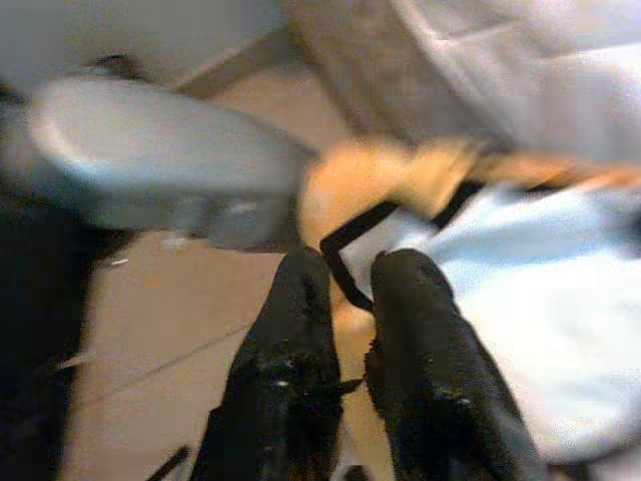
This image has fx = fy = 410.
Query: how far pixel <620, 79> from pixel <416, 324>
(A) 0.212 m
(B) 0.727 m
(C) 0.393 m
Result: (A)
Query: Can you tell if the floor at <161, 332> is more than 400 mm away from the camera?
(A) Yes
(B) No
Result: (A)
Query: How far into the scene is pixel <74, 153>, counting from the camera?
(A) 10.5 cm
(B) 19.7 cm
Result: (B)
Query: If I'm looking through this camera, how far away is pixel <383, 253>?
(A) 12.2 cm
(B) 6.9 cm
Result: (A)
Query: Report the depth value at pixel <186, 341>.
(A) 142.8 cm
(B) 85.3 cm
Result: (B)
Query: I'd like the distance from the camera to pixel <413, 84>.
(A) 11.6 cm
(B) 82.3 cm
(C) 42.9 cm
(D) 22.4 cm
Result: (C)
